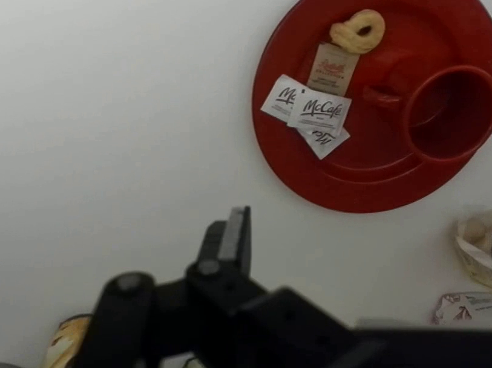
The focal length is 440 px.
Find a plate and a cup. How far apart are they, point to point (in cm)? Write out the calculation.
Plate: pixel (359, 196), depth ≈ 51.9 cm
Cup: pixel (453, 116), depth ≈ 47.7 cm
Offset across the image ≈ 12.9 cm
Depth offset = 51.9 - 47.7 = 4.2 cm
Total distance = √(offset across the image² + depth offset²) = √(12.9² + 4.2²) = 13.6 cm
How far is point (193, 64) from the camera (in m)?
0.437
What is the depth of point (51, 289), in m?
0.534
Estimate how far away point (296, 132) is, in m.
0.474
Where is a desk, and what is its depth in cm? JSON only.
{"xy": [80, 126], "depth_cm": 45.1}
